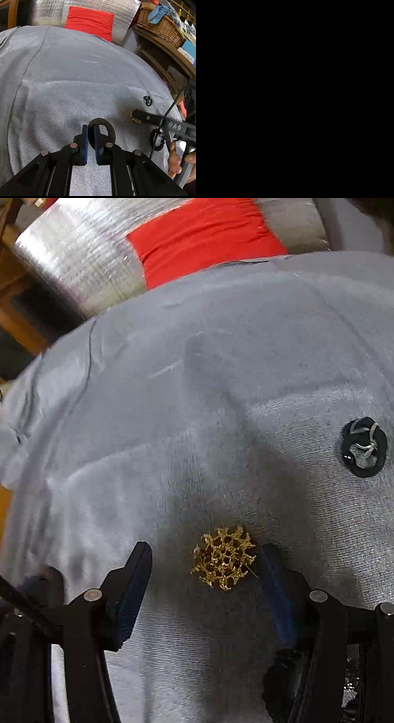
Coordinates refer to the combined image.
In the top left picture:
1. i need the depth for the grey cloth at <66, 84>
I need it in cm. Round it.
Around 21 cm.
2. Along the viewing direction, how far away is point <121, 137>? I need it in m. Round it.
Around 0.17 m.
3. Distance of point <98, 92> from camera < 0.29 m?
Yes.
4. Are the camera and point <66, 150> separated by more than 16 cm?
No.
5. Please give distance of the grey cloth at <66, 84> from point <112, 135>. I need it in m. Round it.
Around 0.16 m.
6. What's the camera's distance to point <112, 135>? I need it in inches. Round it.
Around 5 in.
